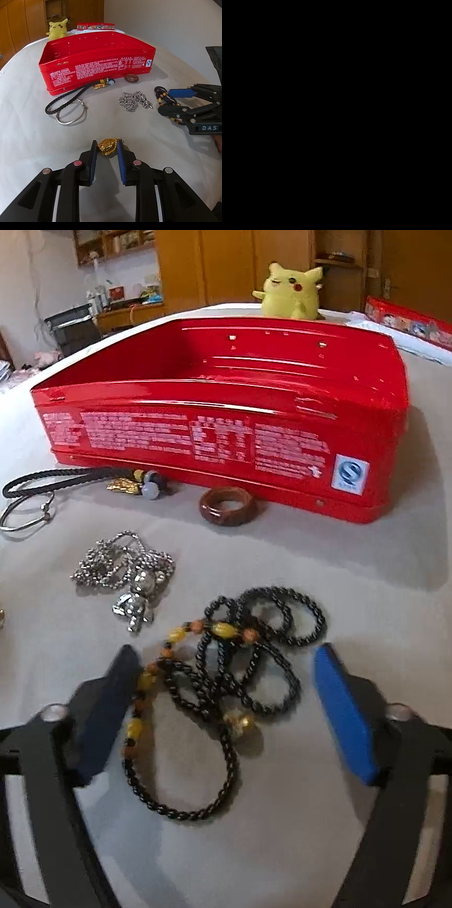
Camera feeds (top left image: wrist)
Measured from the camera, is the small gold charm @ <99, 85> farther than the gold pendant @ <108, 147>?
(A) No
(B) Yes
B
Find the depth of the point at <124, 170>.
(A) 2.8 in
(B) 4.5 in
A
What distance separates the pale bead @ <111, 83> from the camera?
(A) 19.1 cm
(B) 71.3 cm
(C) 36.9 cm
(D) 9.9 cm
A
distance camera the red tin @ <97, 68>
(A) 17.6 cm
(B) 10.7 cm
A
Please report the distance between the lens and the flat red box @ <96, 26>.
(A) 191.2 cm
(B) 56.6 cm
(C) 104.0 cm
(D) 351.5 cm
B
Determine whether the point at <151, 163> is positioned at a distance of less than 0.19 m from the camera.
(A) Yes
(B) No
A
